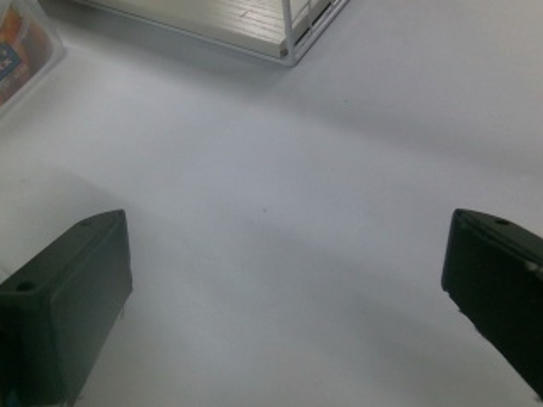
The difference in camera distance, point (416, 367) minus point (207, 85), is -8 cm.
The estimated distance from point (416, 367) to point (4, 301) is 12 cm.
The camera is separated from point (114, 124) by 20 cm.
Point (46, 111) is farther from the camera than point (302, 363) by 9 cm.
